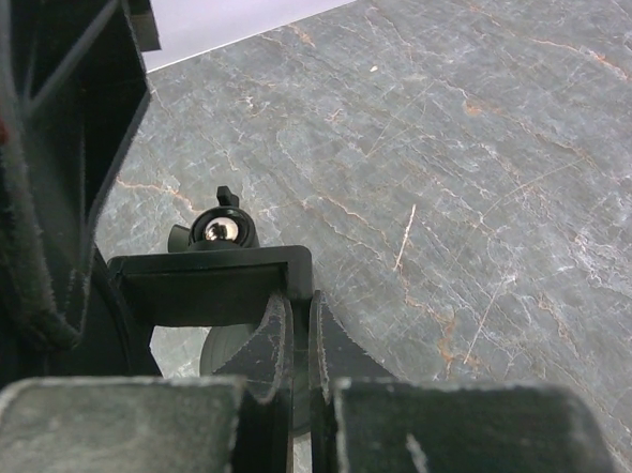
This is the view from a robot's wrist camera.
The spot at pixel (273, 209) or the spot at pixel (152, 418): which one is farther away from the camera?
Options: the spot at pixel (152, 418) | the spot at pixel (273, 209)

the spot at pixel (273, 209)

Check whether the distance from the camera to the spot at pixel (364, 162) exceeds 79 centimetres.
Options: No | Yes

No

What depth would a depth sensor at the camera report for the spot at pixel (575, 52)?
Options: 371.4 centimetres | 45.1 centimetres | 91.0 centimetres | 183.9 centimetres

45.1 centimetres

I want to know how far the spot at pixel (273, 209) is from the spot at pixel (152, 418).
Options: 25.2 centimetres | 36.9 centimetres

36.9 centimetres

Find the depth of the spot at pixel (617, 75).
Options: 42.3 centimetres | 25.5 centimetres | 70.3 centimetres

42.3 centimetres

